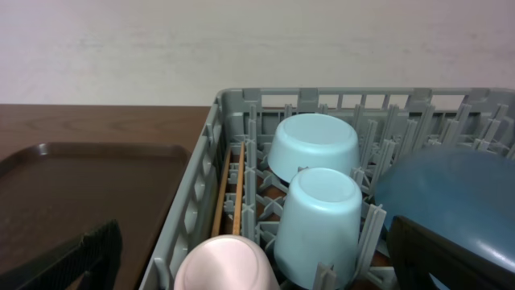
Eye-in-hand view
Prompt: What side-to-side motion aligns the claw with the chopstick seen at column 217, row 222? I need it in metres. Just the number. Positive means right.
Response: -0.04

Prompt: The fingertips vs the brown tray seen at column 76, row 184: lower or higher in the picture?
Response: lower

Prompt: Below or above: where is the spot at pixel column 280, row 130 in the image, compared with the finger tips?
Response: above

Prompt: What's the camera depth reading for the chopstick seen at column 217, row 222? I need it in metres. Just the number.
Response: 0.30

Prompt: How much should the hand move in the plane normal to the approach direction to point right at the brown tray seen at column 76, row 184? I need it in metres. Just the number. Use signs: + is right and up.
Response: (-0.26, -0.14)

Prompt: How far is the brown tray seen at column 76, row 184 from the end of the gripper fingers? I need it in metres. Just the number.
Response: 0.38

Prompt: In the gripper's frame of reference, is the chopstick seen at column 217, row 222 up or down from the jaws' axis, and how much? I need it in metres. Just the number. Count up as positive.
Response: -0.13

